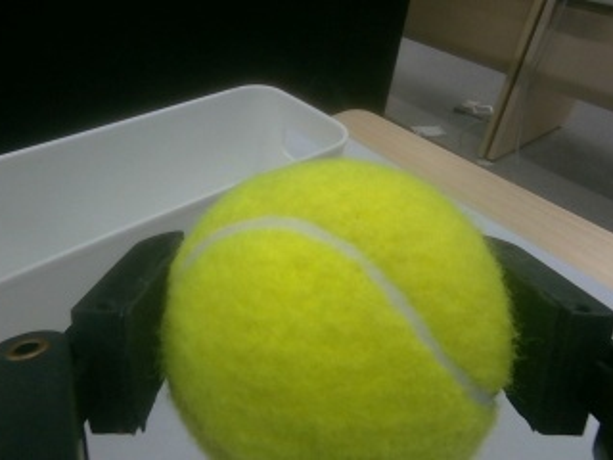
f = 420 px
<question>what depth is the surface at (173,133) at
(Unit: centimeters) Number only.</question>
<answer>26.5</answer>
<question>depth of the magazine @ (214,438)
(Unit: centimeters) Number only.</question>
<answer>not in view</answer>
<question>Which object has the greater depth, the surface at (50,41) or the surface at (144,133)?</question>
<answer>surface at (50,41)</answer>
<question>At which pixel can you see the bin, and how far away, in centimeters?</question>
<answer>(52,230), 24.0 centimetres</answer>
